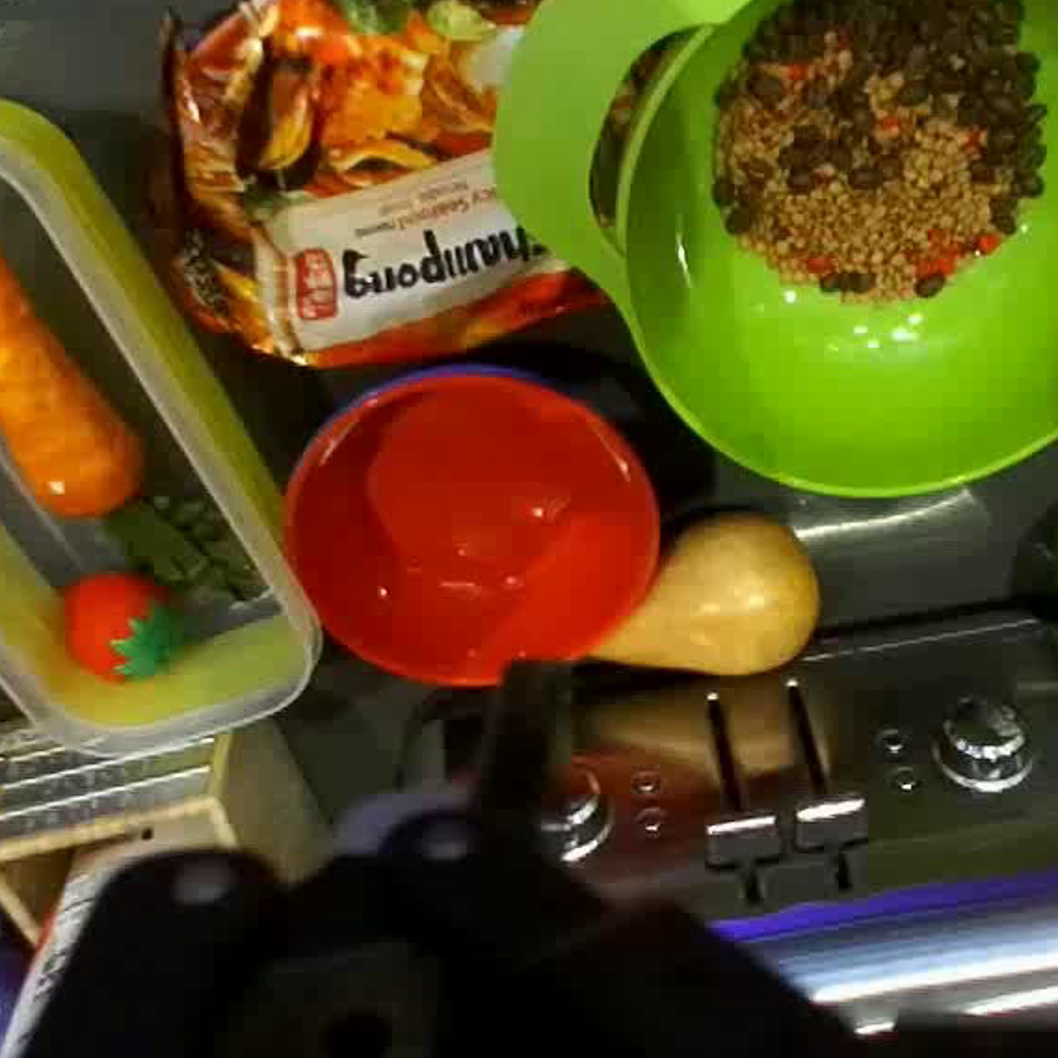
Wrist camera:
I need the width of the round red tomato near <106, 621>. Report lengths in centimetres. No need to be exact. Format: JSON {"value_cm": 4}
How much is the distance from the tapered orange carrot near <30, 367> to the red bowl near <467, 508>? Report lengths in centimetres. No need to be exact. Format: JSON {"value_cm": 16}
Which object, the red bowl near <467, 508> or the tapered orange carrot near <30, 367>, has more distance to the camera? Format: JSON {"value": "red bowl"}
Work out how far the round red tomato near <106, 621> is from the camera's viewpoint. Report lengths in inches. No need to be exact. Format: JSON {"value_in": 21}
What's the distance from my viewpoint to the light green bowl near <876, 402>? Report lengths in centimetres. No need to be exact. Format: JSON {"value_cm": 51}
